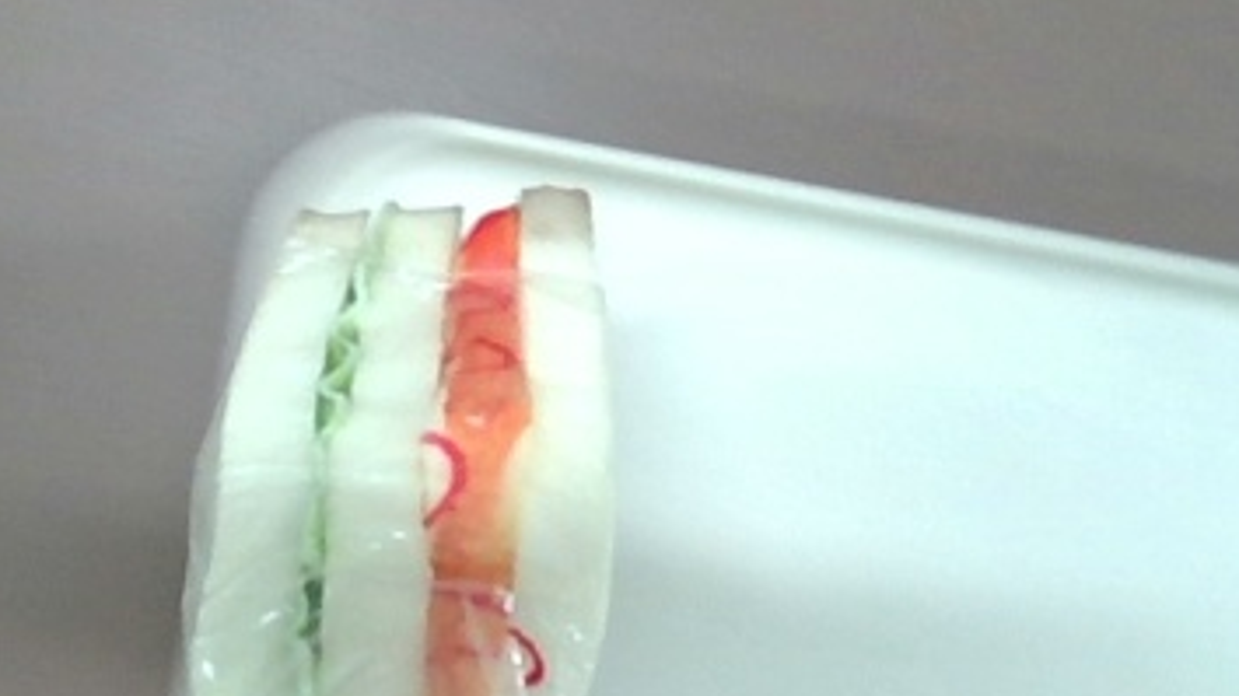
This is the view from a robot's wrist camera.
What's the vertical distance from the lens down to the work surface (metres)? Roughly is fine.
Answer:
around 0.30 meters
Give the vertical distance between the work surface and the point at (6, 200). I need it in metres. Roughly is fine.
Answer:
around 0.00 meters
